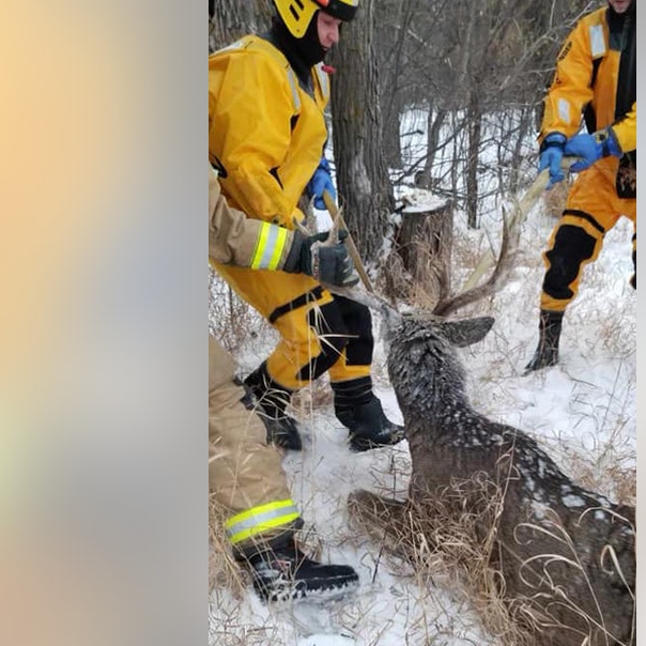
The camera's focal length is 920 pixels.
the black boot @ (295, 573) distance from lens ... 7.4ft.
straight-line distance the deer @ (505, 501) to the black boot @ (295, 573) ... 1.8ft.
